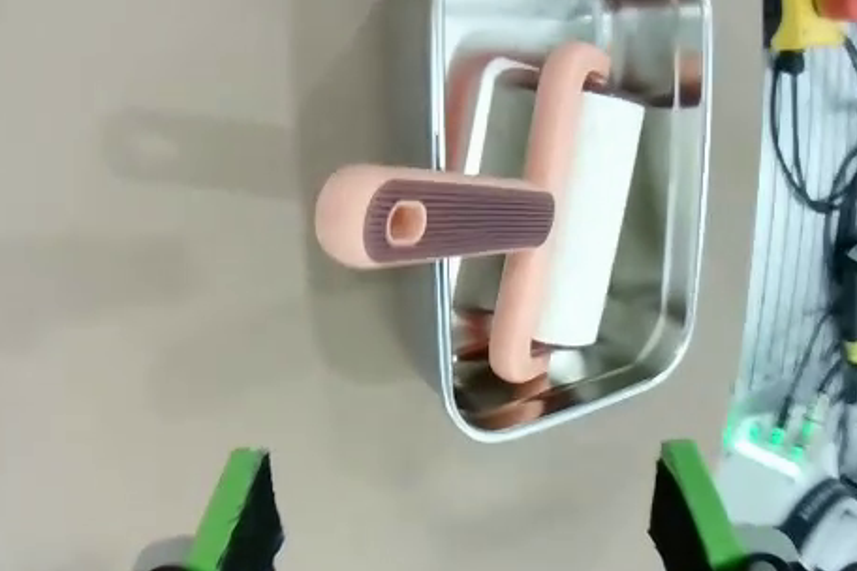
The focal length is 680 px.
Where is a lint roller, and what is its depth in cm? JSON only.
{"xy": [378, 215], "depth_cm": 15.3}
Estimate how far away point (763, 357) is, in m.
0.68
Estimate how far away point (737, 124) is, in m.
0.36
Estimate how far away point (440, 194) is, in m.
0.17
